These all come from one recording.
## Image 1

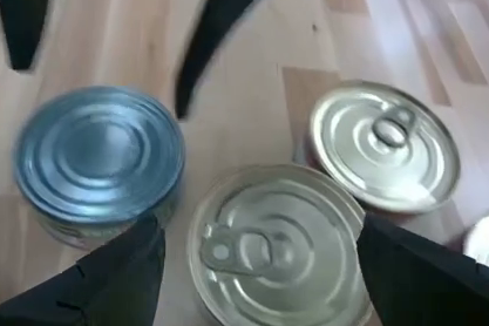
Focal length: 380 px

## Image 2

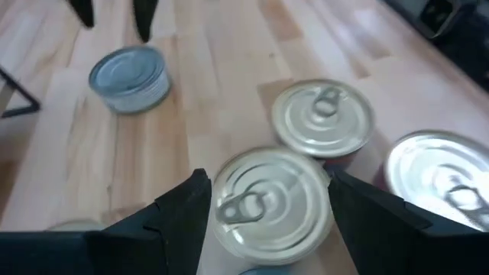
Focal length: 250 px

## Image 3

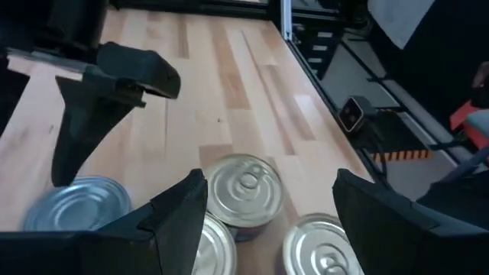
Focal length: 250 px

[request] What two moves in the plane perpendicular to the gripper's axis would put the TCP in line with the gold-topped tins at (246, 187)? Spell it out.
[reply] left by one centimetre, then down by eight centimetres
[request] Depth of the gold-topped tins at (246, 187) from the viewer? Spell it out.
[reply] twenty-six centimetres
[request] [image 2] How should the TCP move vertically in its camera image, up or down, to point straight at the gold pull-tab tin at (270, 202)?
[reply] down
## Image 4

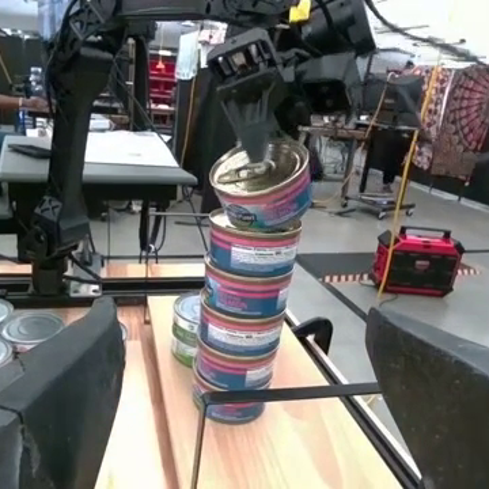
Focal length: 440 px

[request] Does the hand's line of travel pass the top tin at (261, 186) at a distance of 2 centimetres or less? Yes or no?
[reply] no
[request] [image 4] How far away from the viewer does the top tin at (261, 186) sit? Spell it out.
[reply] thirty-seven centimetres
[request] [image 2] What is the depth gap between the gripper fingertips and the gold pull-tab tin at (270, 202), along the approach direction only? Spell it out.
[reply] five centimetres
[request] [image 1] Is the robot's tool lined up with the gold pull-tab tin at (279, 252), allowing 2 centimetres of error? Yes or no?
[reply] no
